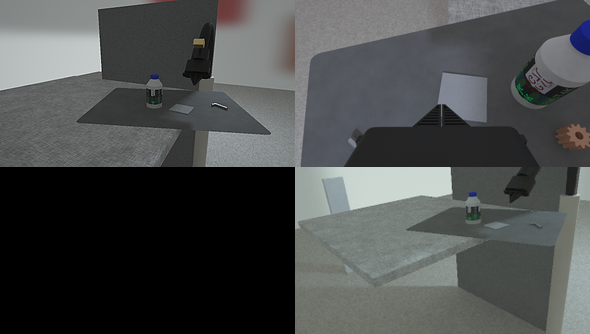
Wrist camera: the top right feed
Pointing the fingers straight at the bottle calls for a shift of 11 centimetres to the right and 2 centimetres up.
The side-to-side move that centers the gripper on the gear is 15 centimetres to the right.
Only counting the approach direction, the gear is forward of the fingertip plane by 2 centimetres.
